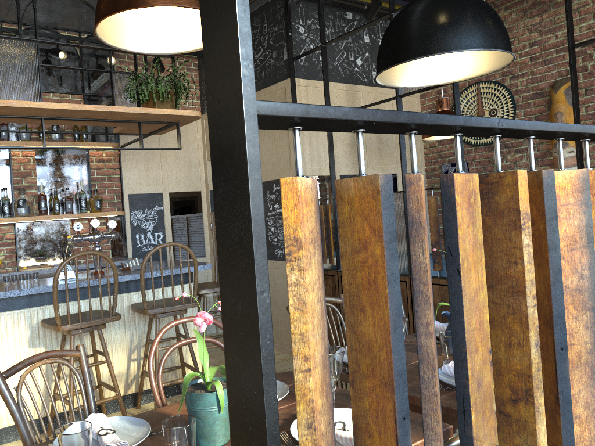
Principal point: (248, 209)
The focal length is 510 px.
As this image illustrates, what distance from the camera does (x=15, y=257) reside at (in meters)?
4.80

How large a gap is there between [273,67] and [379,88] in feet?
3.85

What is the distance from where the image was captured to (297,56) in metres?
4.44

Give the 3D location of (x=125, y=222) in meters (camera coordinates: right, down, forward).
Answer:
(-1.29, 0.14, 5.36)

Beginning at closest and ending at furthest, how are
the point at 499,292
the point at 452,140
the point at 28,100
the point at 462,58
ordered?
the point at 499,292, the point at 462,58, the point at 28,100, the point at 452,140

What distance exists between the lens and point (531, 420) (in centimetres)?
55

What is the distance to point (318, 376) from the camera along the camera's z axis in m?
0.40

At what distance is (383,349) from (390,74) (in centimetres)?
203

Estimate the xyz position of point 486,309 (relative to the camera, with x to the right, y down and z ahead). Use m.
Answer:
(0.25, 0.11, 0.54)

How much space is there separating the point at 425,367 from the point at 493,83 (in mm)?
5003

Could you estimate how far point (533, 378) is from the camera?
54 centimetres

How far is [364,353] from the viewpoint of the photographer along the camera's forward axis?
1.48 feet

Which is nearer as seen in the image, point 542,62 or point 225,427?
point 225,427

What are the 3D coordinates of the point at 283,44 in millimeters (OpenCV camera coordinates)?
(307, -1497, 4633)

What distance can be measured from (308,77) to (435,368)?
445 centimetres

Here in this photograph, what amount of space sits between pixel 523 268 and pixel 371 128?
240 mm

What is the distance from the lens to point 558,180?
2.11 ft

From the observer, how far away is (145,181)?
5548 millimetres

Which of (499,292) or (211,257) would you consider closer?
(499,292)

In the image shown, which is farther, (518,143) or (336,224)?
(518,143)

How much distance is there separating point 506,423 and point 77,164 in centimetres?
505

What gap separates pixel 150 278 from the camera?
384 cm

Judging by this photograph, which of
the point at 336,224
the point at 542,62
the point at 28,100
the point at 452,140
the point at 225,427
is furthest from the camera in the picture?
the point at 452,140
